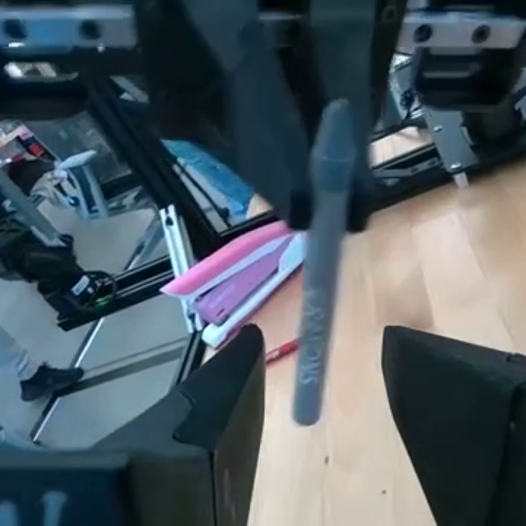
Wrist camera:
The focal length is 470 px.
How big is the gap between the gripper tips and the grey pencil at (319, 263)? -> 0.9 in
